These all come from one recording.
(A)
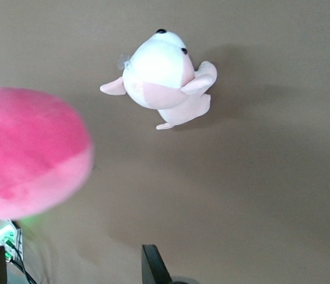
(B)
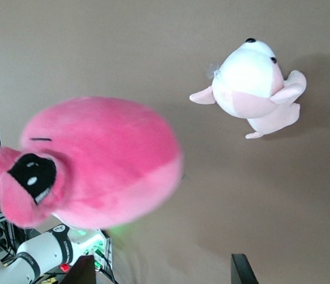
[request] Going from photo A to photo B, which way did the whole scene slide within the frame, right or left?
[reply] right
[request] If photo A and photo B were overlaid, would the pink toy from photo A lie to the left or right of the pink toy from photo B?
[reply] left
